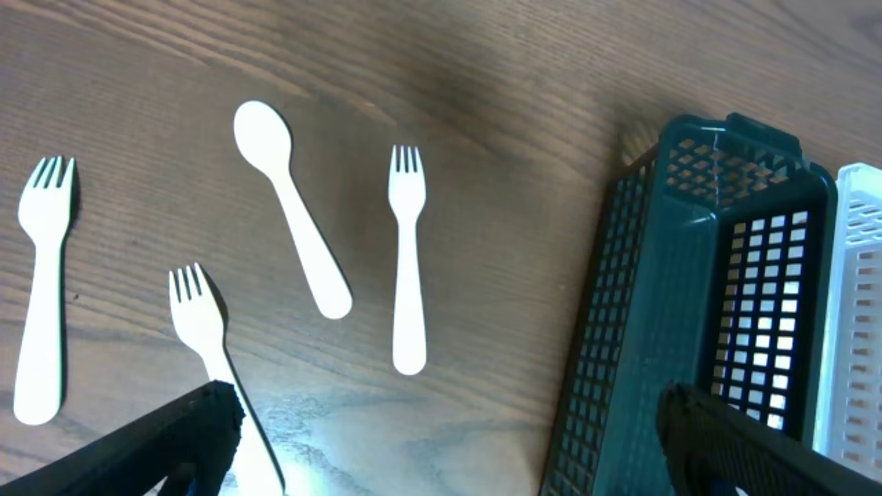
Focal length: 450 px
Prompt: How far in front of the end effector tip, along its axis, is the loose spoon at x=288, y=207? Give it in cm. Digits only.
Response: 21.3

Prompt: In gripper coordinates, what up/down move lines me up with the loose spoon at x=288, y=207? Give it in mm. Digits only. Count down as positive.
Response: 36

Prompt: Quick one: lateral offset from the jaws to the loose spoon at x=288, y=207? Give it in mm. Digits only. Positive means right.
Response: -105

